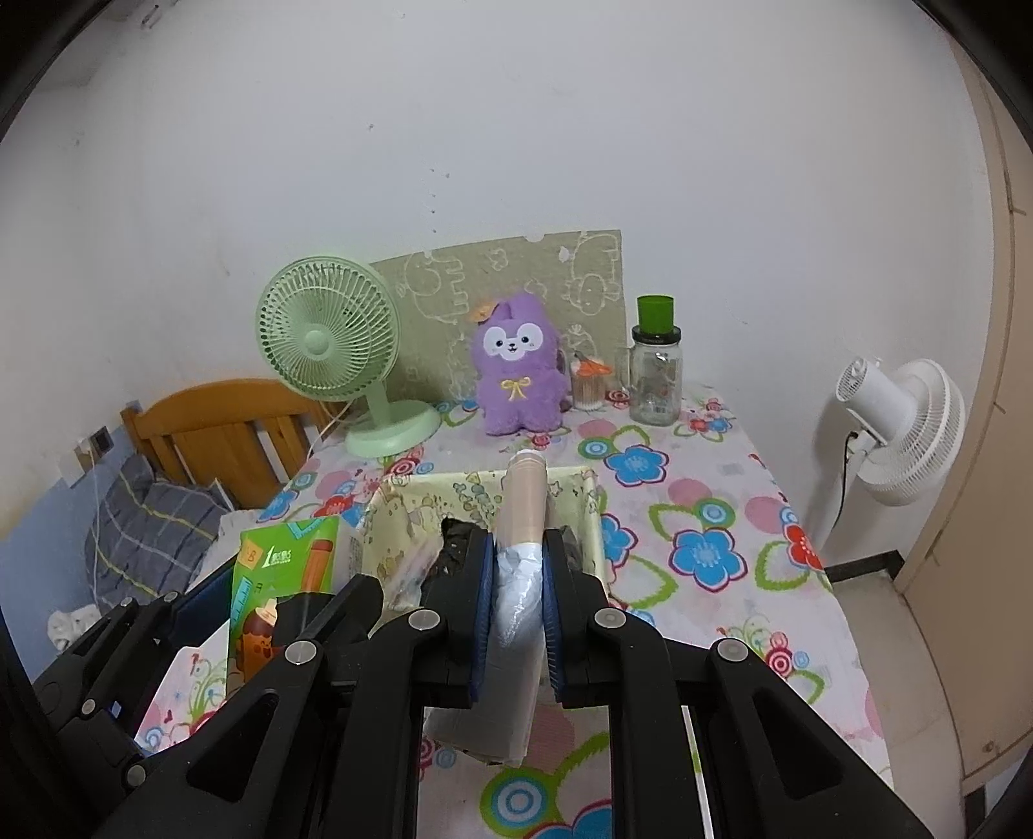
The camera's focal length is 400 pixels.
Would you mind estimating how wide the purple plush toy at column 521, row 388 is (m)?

About 0.124 metres across.

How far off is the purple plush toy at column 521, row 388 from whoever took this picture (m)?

Close to 0.575 metres.

